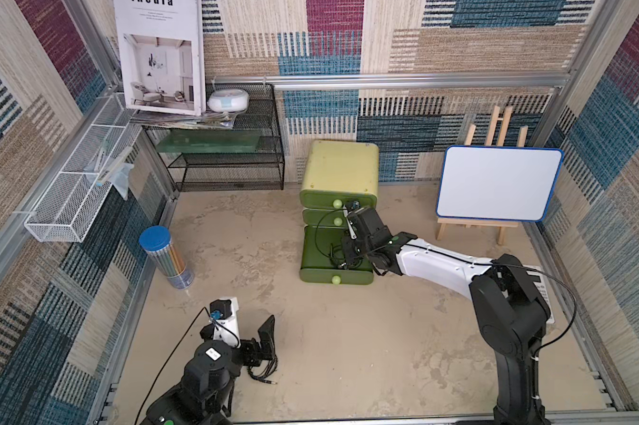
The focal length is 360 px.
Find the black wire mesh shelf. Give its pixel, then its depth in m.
(234, 149), 0.958 m
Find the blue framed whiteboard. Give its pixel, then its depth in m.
(469, 180), 0.980 m
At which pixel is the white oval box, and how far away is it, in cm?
(229, 99), 87.7 cm
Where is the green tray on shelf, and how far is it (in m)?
(222, 141), 1.004 m
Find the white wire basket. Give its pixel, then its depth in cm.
(66, 213), 71.3 cm
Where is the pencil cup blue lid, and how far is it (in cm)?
(156, 241), 84.9 cm
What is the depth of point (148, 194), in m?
1.13
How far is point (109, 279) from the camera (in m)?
0.92
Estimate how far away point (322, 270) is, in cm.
96.1
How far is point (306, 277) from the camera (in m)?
0.98
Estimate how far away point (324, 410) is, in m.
0.80
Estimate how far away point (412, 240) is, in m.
0.70
